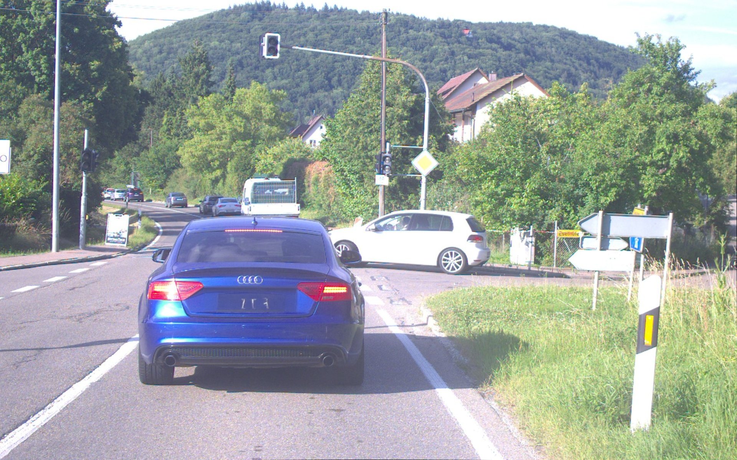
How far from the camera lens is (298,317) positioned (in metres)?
9.81

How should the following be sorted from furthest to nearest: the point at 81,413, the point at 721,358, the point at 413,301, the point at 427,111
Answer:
the point at 427,111 > the point at 413,301 > the point at 721,358 > the point at 81,413

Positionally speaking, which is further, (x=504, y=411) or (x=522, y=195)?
(x=522, y=195)

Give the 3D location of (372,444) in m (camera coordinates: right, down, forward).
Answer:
(0.04, 1.39, 8.42)

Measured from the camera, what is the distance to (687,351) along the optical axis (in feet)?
39.8

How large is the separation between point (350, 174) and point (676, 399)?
60.5 metres

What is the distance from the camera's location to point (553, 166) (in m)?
36.8

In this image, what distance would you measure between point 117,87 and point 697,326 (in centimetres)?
6698

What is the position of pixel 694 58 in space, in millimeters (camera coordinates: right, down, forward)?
(9136, -4625, 36580)

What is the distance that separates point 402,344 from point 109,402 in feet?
16.6

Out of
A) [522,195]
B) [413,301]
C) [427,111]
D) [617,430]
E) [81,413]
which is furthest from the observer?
[427,111]

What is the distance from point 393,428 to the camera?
904 centimetres

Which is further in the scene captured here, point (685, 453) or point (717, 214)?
point (717, 214)

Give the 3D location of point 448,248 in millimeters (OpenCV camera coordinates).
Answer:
(1931, 536, 30707)

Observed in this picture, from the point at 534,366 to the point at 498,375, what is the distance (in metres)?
0.42

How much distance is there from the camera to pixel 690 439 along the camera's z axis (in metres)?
7.42

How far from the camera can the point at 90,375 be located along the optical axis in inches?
454

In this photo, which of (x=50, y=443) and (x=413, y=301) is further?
(x=413, y=301)

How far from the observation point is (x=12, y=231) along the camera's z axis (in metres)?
39.0

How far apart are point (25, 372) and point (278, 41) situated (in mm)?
27737

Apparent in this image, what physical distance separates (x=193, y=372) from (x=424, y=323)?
7.39 meters

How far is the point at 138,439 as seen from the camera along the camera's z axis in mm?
8500

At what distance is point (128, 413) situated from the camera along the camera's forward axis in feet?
30.9
